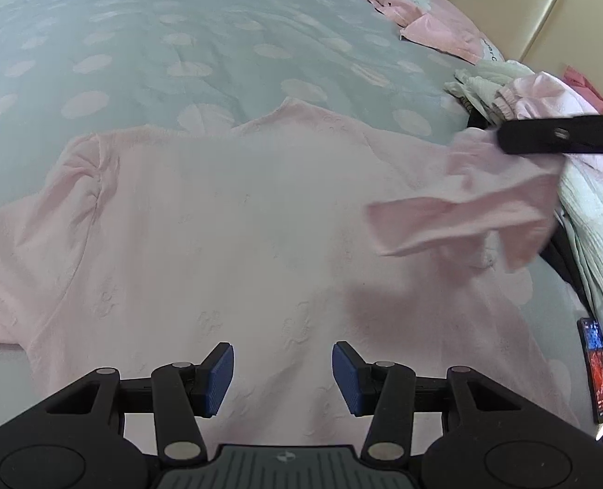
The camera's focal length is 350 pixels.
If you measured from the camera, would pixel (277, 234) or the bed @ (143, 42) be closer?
pixel (277, 234)

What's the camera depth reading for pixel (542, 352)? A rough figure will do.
33 cm

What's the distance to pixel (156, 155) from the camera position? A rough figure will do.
36 cm

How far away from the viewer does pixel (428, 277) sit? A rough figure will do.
35 cm

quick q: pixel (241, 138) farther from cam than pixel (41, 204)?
yep

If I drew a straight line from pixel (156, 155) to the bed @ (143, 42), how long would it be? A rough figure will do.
36 cm

